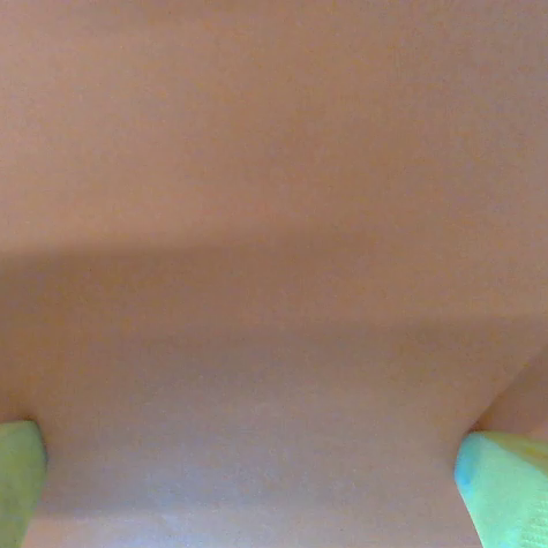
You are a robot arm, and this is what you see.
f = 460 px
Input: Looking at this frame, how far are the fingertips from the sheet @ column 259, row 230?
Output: roughly 48 millimeters
